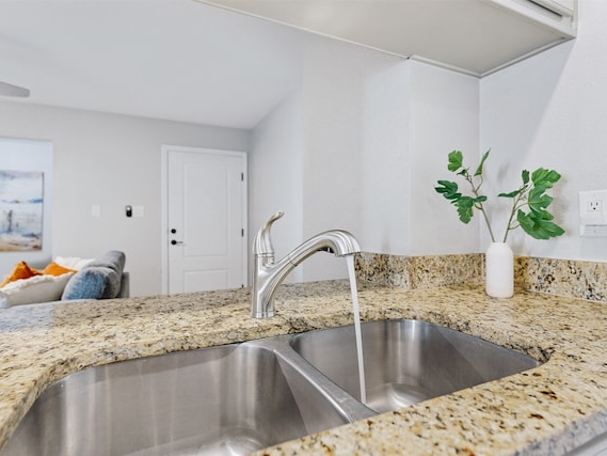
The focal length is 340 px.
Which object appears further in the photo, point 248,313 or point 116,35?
point 116,35

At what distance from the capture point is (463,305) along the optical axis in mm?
888

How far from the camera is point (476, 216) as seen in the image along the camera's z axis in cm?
126

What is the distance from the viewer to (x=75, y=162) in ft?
11.6

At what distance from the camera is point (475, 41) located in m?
1.00

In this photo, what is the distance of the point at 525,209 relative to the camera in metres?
1.10

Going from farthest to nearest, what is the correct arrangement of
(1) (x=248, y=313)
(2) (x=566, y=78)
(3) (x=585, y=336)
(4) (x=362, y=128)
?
(4) (x=362, y=128) > (2) (x=566, y=78) > (1) (x=248, y=313) > (3) (x=585, y=336)

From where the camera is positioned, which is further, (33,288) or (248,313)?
(33,288)

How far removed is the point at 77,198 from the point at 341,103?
10.1ft

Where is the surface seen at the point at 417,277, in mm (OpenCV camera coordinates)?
(372, 159, 1108)

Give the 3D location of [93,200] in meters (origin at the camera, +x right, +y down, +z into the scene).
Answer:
(-2.15, -0.29, 3.60)

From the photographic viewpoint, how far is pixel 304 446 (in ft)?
1.08

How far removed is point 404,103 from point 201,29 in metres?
1.59

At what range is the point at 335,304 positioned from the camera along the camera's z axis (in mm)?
908

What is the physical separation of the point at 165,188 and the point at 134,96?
1.01 metres

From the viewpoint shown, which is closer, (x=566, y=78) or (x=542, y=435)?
(x=542, y=435)

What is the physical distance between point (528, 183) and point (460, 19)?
20.1 inches

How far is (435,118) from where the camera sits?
45.8 inches

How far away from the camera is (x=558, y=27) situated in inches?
36.7

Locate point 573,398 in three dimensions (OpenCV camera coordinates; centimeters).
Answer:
(32, 20, 40)

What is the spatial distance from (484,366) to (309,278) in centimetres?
152

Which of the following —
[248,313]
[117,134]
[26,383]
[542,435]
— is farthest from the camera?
[117,134]

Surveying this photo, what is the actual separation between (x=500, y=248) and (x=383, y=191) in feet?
1.41
